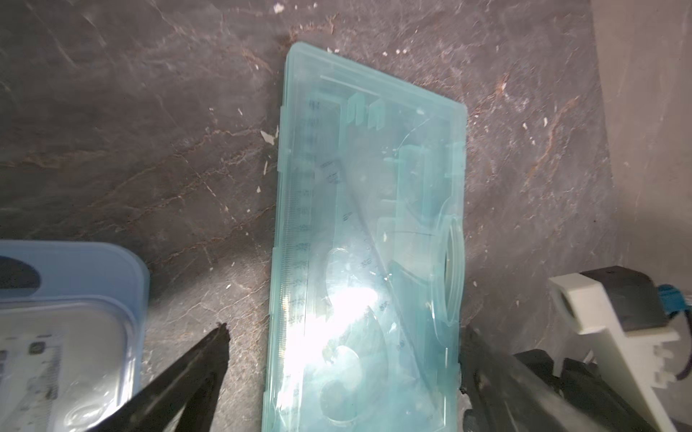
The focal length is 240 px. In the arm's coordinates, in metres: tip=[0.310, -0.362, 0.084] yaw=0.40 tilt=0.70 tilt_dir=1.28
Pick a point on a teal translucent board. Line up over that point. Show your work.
Teal translucent board: at (368, 261)
Going straight down, the gripper lands at: (297, 297)
Error right in the image ≈ 0.053 m
Error up in the image ≈ 0.017 m
Image right, in the arm's axes = (cos(yaw), sin(yaw)) = (cos(0.40), sin(0.40)) = (0.921, 0.389)
Image up, in the arm's axes = (-sin(yaw), cos(yaw)) = (-0.389, 0.921)
Move = error right * image right + error up * image up = 0.053 * (0.921, 0.389) + 0.017 * (-0.389, 0.921) = (0.042, 0.036) m
Goal = tip + move = (0.310, -0.362) + (0.042, 0.036) = (0.352, -0.326) m
Distance to move = sqrt(0.042^2 + 0.036^2) = 0.055 m
Lined up before the move (within 0.02 m)? 0.055 >= 0.02, so no
